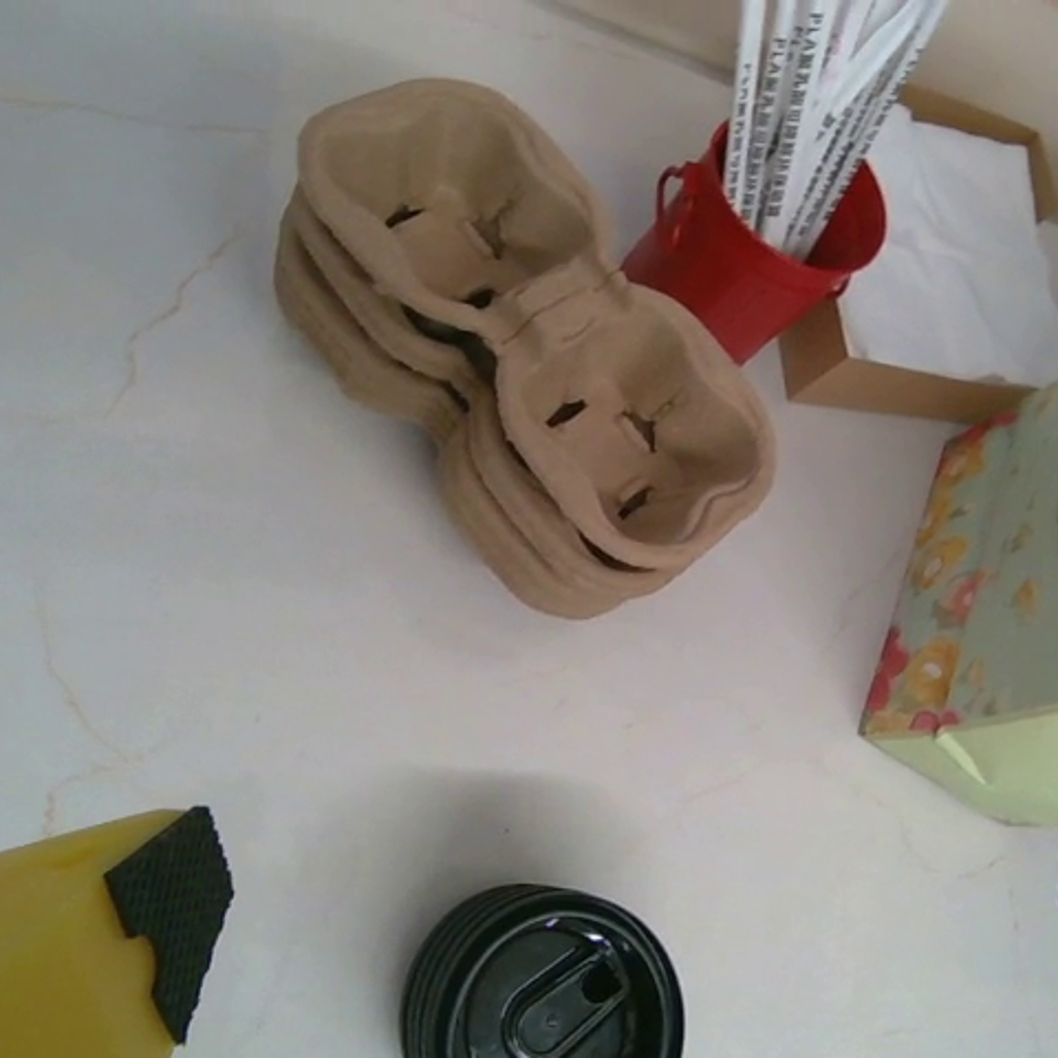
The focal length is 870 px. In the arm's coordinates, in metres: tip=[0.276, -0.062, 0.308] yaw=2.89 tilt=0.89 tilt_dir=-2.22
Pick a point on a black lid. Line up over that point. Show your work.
Black lid: pixel (532, 970)
Where the gripper would land: (329, 847)
Error right in the picture ≈ 0.070 m
Error up in the picture ≈ -0.043 m
Picture right, in the arm's axes = (cos(yaw), sin(yaw)) = (cos(2.89), sin(2.89)) = (-0.969, 0.249)
Picture up, in the arm's axes = (-sin(yaw), cos(yaw)) = (-0.249, -0.969)
Move = error right × picture right + error up × picture up = 0.070 × (-0.969, 0.249) + (-0.043) × (-0.249, -0.969) = (-0.057, 0.059) m
Target = tip + move = (0.276, -0.062) + (-0.057, 0.059) = (0.219, -0.003) m
Distance to move = √((-0.057)² + 0.059²) = 0.082 m
Lined up already (within 0.02 m)? 0.082 ≥ 0.02, so no
